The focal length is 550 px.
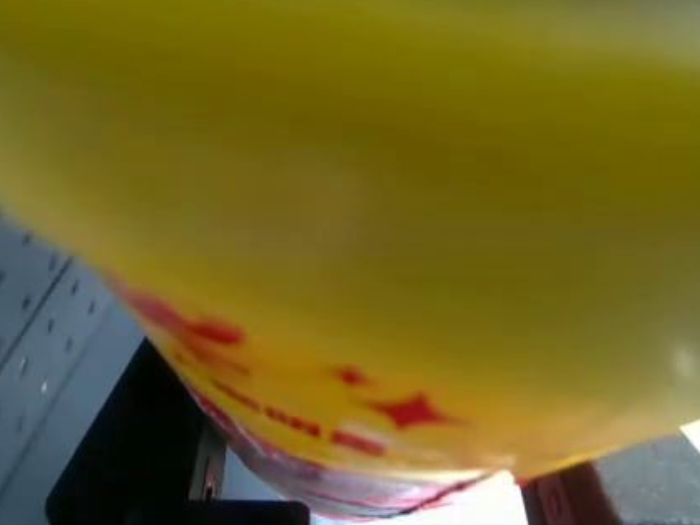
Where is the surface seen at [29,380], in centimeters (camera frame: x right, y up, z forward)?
(-16.8, -6.2, 27.5)

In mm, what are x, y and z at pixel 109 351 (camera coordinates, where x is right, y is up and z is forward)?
(-143, -53, 317)

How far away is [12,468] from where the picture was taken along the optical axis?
0.911 feet

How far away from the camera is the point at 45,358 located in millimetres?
284

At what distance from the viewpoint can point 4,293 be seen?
245mm

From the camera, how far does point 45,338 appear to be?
0.919 feet

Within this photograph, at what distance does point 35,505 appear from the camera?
0.27 m

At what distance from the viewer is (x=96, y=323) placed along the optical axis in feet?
1.05

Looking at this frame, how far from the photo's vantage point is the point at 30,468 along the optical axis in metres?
0.28

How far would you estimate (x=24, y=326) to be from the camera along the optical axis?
263mm

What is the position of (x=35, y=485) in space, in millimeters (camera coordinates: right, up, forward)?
(-166, -118, 277)

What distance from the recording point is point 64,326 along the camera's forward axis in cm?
29.3
